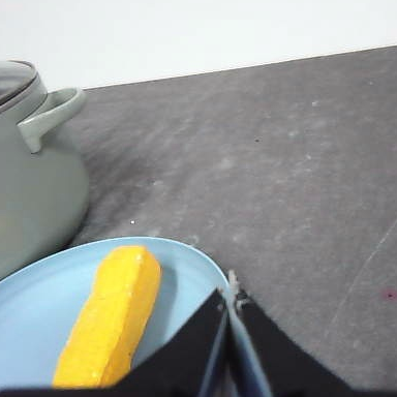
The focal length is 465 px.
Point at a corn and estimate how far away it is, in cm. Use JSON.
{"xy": [113, 318], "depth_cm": 26.6}
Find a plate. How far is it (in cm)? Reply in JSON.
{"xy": [5, 345], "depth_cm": 31.2}
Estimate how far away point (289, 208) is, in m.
0.391
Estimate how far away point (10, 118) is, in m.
0.332
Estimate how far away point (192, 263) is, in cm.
32.7
